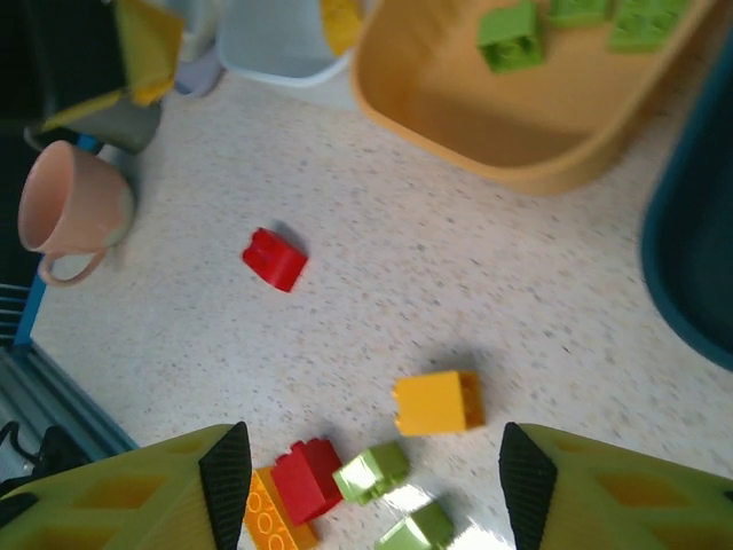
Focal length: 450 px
What move in the plane normal to the approach direction makes the tool tip face the red lego at column 309, row 492 head-on, in inches?
left: 1.5 in / down: 6.5 in
How far from the tips of my gripper is the small green studded brick at column 510, row 40, in inches?
9.8 in
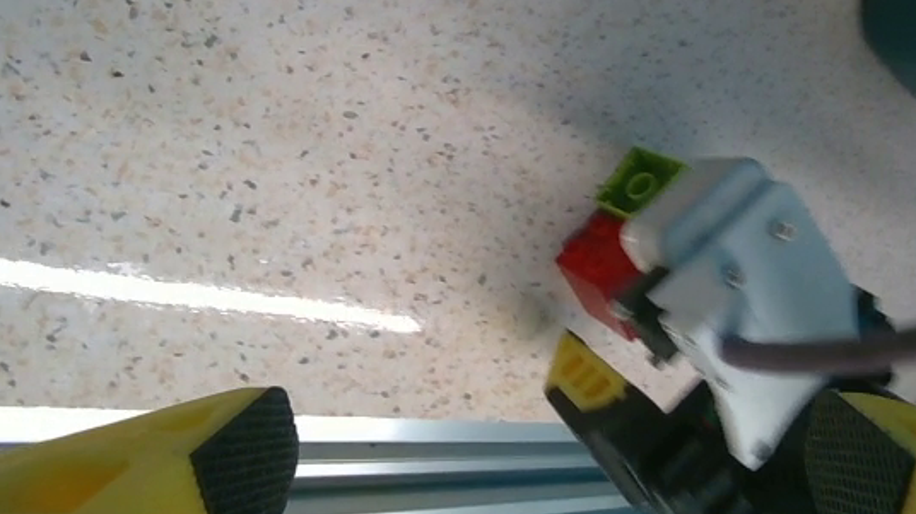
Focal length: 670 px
How far from the tips of my gripper is the red lego at column 593, row 262, in inches?
7.2 in
